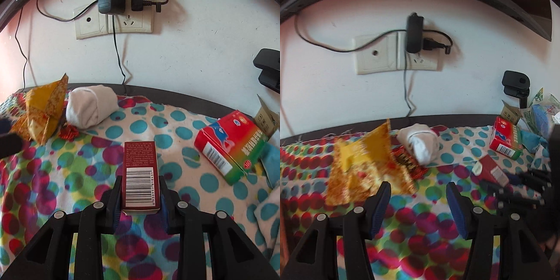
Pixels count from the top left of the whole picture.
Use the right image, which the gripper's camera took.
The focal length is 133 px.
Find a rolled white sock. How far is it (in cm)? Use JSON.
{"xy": [422, 143], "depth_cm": 18.5}
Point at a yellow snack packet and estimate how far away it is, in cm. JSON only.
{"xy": [363, 166], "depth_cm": 15.7}
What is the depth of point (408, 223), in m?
0.152
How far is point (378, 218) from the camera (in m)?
0.075
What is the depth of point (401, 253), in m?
0.119
